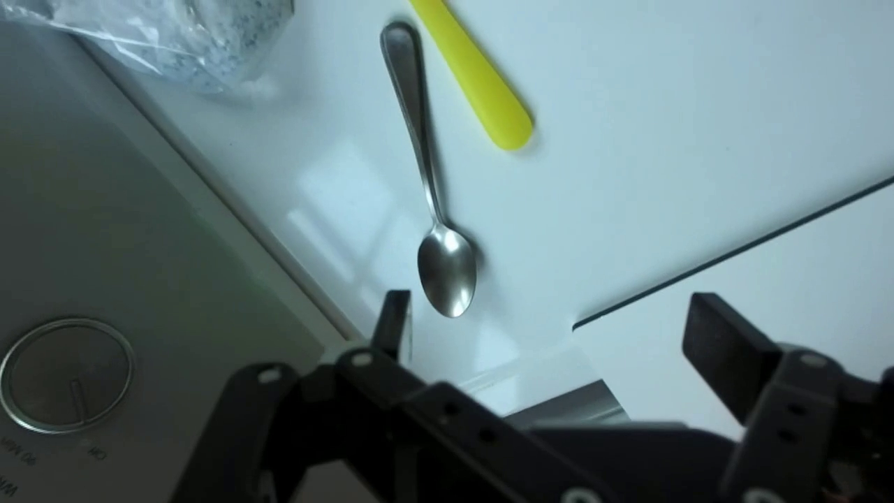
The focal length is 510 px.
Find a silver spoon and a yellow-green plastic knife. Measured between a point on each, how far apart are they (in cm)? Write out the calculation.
Silver spoon: at (448, 271), depth ~ 30.9 cm
Yellow-green plastic knife: at (504, 117), depth ~ 26.5 cm
Gap across the image ~ 8.6 cm
Depth gap = 30.9 - 26.5 = 4.4 cm
Total distance = sqrt(gap across the image**2 + depth gap**2) = sqrt(8.6**2 + 4.4**2) = 9.7 cm
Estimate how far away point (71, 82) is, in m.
0.262
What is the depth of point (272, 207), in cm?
31.2
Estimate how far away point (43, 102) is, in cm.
25.2
